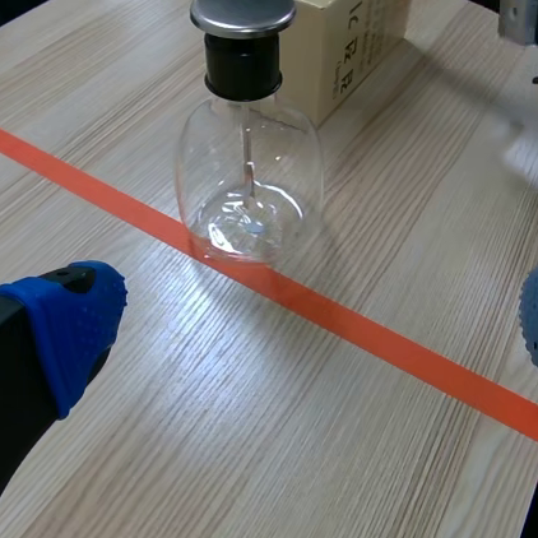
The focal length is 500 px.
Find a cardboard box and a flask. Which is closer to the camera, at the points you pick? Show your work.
Cardboard box: pixel (352, 3), depth ≈ 35.5 cm
Flask: pixel (247, 157), depth ≈ 27.7 cm
Depths: 27.7 < 35.5
Closer to the camera: flask
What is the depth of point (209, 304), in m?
0.314
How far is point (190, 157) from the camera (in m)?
0.283
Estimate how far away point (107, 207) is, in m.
0.361
